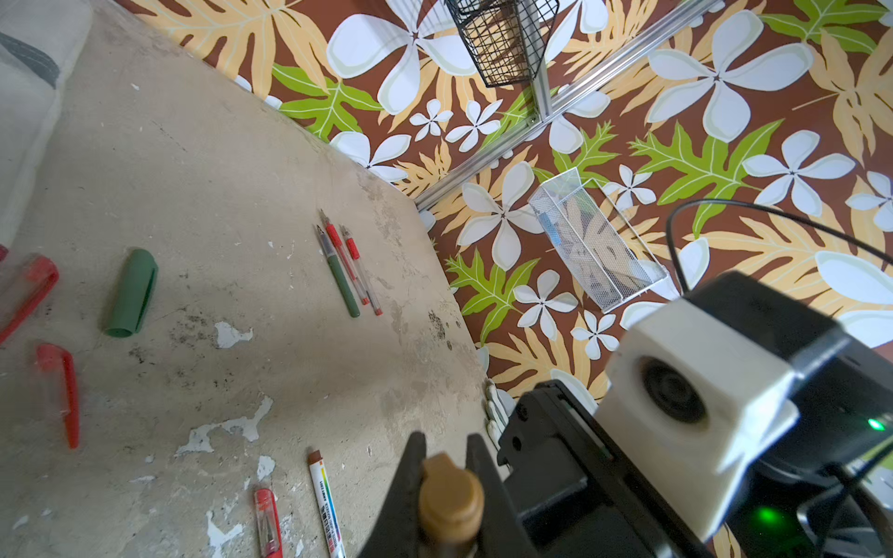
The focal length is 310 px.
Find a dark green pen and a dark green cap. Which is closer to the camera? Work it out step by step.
Dark green pen: pixel (343, 285), depth ≈ 39.4 cm
Dark green cap: pixel (130, 292), depth ≈ 19.8 cm
Depths: 19.8 < 39.4
Closer: dark green cap
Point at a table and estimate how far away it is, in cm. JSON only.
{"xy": [216, 169], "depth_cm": 31.3}
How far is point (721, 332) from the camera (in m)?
0.08
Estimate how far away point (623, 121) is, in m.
0.71
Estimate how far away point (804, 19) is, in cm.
59.9
